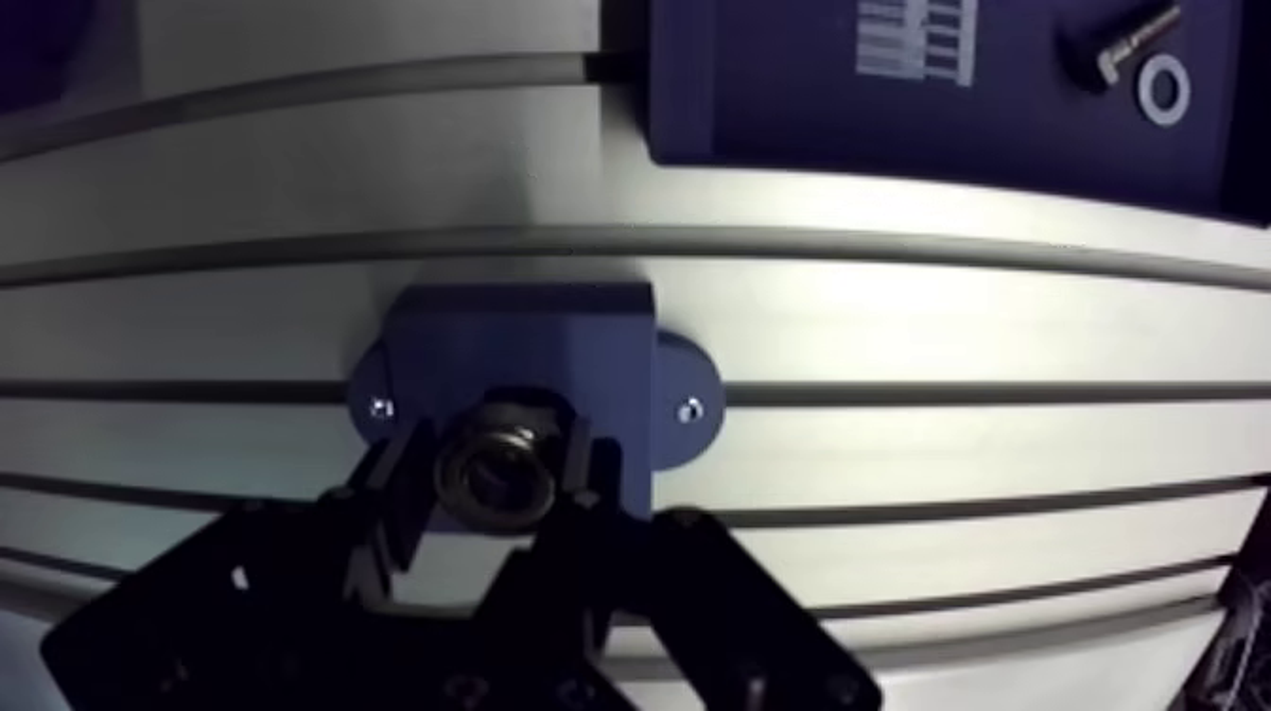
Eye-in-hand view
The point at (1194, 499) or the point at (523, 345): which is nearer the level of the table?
point at (1194, 499)
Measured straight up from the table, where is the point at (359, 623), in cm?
13.3
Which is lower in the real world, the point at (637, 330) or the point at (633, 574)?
point at (637, 330)
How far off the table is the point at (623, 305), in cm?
1.8
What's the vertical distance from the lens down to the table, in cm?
20.3
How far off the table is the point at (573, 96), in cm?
0.0
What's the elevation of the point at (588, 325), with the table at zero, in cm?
2.4
